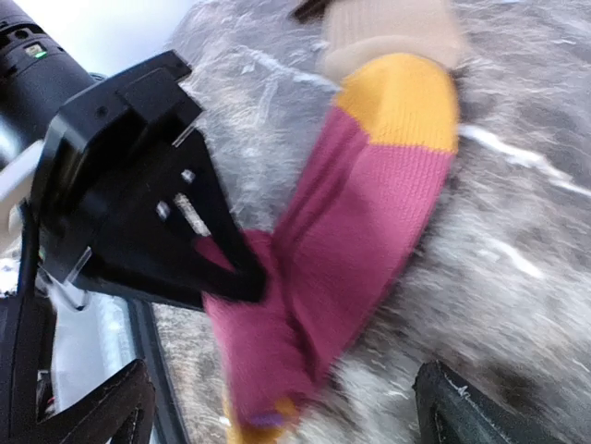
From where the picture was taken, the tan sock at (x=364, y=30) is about 0.137 meters away.
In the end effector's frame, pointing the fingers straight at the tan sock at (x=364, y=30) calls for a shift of 0.039 meters right and 0.116 meters up.
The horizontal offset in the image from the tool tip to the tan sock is 0.039 meters right.
